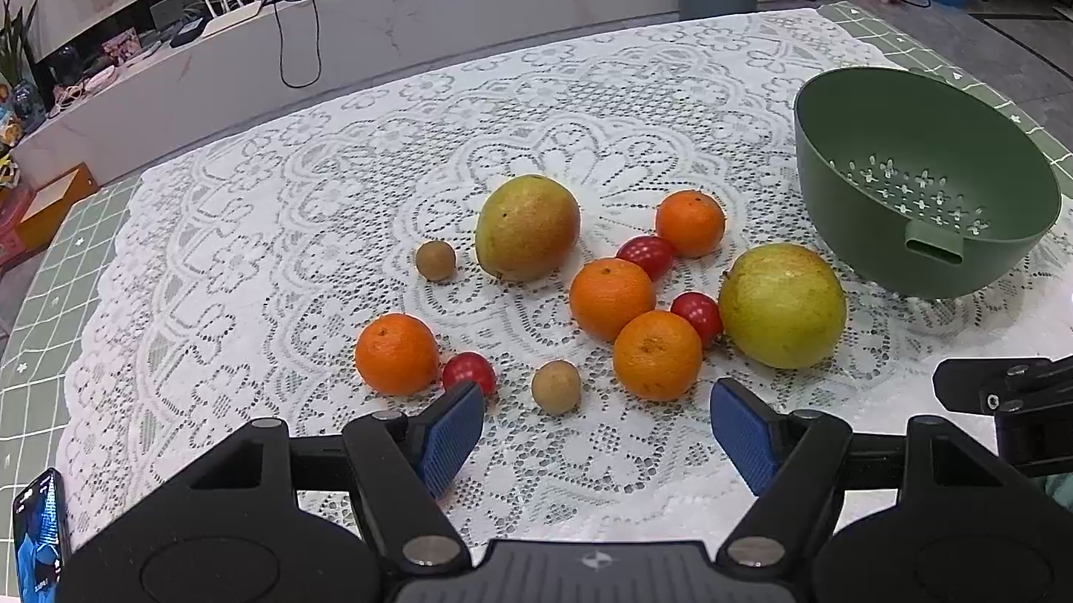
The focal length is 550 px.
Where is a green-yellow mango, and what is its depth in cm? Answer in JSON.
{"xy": [782, 305], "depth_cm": 25.7}
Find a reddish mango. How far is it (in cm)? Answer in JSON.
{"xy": [527, 227], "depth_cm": 31.6}
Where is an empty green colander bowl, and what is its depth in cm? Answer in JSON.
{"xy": [1032, 201], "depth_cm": 29.7}
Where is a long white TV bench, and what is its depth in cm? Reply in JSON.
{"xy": [371, 9], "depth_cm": 138.6}
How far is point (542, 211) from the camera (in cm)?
32.0
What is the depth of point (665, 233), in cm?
34.2
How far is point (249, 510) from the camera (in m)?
0.060
